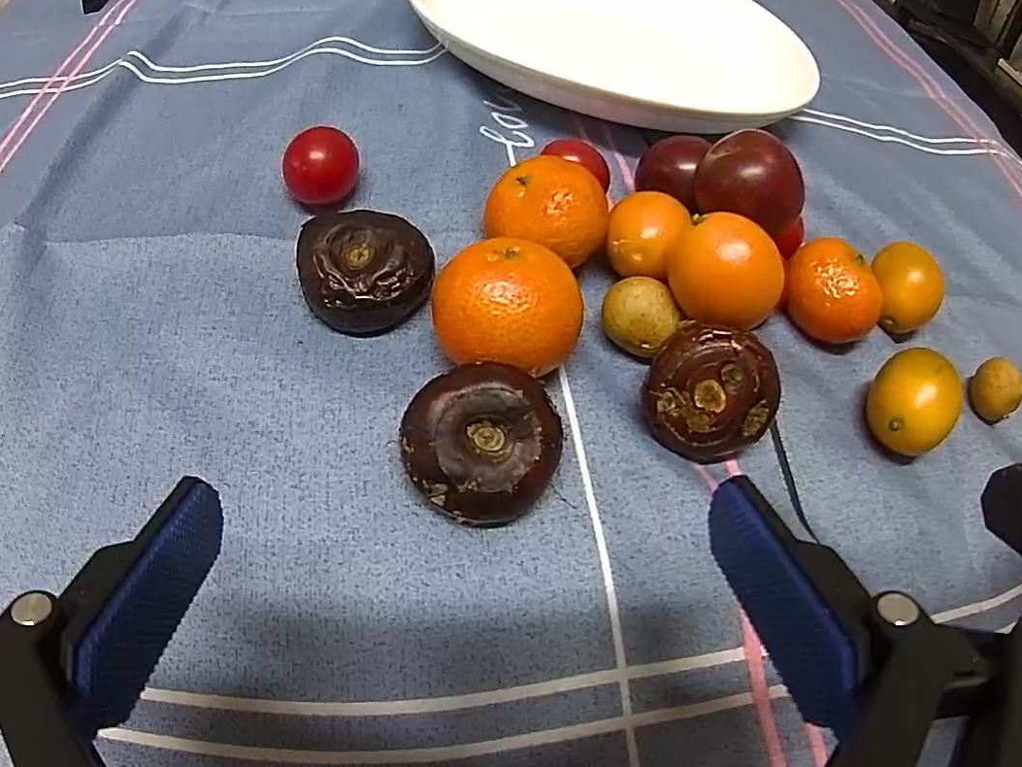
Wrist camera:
Which edge should a side-to-side scan start from, right or left, if the single cherry tomato at [320, 165] is meant to come ahead of the dark plum?
Answer:
left
To nest the single cherry tomato at [320, 165] onto the dark plum, which horizontal direction must the single cherry tomato at [320, 165] move as the camera sees it: left or right?
Answer:
right
